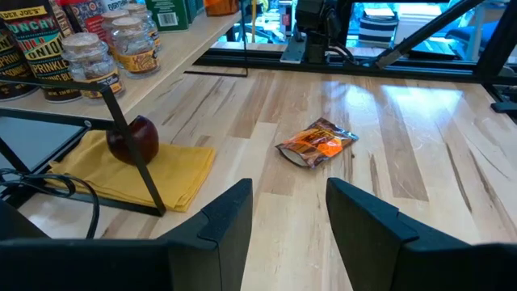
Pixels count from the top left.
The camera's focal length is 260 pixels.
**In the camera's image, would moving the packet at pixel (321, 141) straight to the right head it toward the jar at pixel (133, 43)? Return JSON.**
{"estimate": "no"}

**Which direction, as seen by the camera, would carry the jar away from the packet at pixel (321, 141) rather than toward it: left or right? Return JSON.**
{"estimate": "left"}

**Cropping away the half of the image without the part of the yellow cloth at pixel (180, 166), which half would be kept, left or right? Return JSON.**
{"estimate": "left"}

